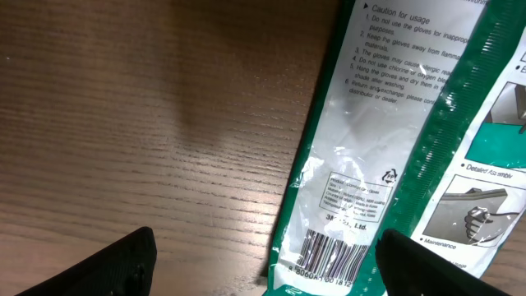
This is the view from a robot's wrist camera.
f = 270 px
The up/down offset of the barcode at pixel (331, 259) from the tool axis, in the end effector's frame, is 6 centimetres down.
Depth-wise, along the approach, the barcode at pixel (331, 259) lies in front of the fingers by 4 centimetres.
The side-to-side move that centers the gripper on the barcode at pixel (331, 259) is 4 centimetres to the right.
